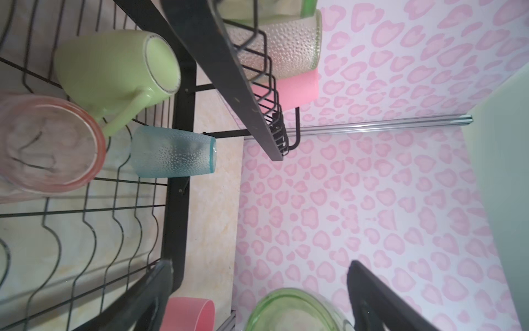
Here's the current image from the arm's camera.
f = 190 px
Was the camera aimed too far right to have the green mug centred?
yes
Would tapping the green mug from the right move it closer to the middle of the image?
no
